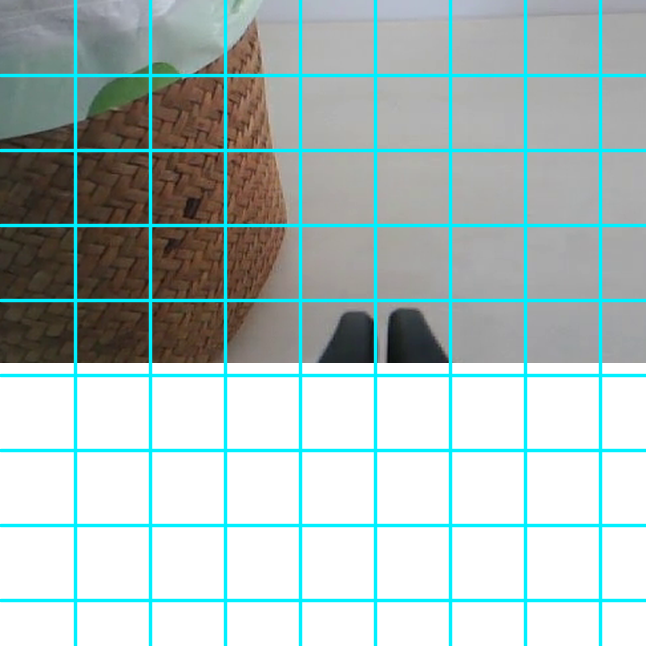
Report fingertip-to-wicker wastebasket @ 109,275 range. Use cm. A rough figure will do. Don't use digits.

Sixteen centimetres

